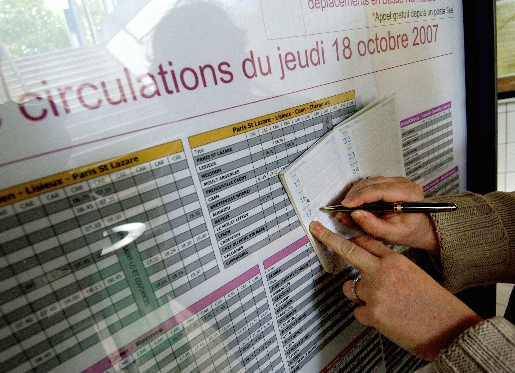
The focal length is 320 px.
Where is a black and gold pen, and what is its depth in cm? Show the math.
Pixel: (397, 207)
Endpoints: (321, 209), (457, 207)
Apparent size = √((457 − 321)² + (209 − 207)²) = 136 px
Real size ≈ 13.5 cm
Depth = focal length × real size ÷ apparent size = 320 × 13.5 ÷ 136 = 31.8 cm
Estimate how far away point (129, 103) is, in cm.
21.2
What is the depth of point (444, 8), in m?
0.41
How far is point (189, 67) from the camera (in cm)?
23.0
